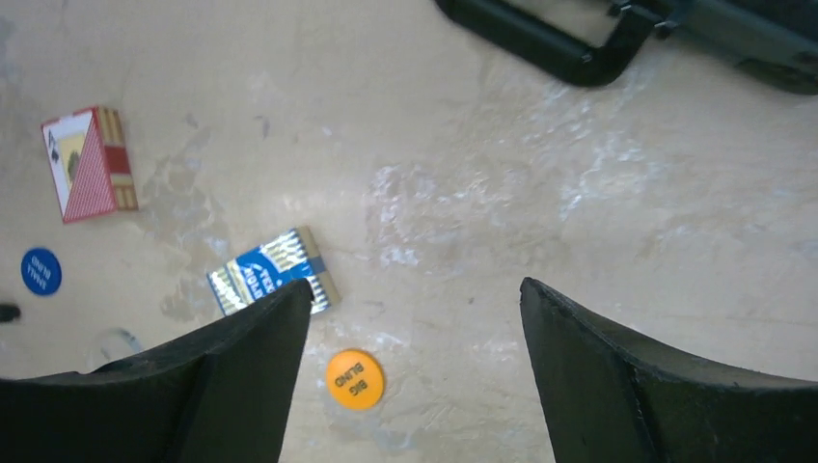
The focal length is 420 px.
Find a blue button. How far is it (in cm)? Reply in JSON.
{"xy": [40, 270], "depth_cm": 41.1}
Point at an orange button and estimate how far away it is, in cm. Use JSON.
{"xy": [356, 380], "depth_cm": 32.8}
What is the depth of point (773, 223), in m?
0.249
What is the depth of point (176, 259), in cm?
36.7
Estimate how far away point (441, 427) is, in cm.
31.7
